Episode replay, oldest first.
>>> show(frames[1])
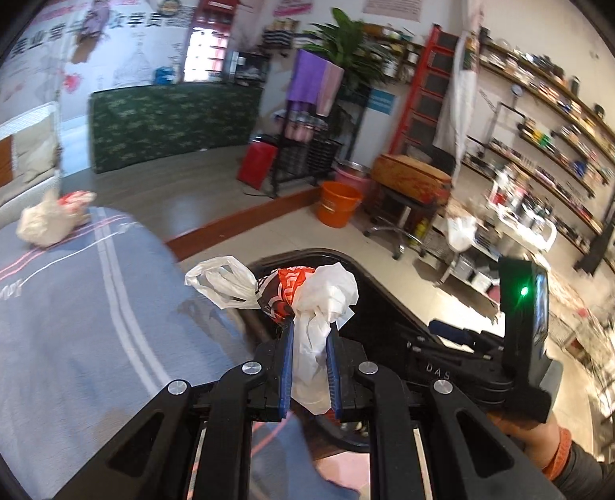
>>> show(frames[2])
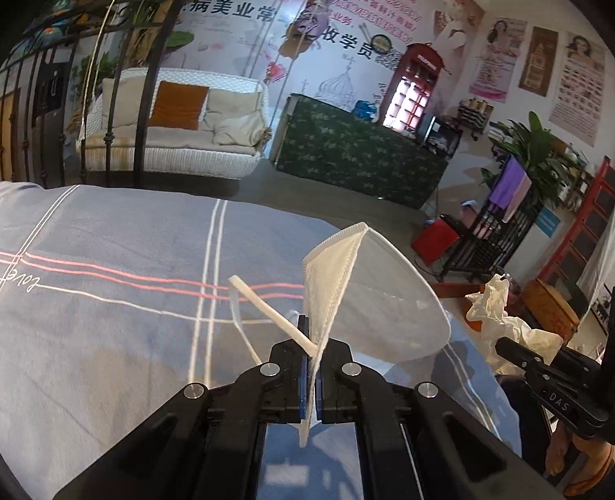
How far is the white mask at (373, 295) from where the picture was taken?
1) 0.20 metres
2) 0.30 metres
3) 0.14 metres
3

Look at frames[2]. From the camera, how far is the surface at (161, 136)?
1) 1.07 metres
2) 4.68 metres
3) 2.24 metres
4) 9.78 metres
1

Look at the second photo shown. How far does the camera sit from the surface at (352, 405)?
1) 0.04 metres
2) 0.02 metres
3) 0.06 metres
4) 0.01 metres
3

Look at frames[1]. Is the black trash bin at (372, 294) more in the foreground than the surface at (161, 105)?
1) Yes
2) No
1

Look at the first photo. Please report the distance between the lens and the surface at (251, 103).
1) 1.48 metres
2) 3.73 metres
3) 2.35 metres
3

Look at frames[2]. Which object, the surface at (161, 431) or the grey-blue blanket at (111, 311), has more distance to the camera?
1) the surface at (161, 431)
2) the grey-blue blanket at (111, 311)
2

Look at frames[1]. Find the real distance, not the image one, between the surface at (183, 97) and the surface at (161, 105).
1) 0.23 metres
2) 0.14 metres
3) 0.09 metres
1

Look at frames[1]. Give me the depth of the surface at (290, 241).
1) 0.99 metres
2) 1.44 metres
2

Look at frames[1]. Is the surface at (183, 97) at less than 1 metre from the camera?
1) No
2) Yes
1

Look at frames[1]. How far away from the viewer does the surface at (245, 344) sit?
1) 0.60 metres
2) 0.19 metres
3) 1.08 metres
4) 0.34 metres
2

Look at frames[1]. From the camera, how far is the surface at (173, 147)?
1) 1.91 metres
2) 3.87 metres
1

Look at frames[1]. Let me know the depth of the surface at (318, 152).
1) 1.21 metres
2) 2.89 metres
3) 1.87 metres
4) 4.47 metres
3

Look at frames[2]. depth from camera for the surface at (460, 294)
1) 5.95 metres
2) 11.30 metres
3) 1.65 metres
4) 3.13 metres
3

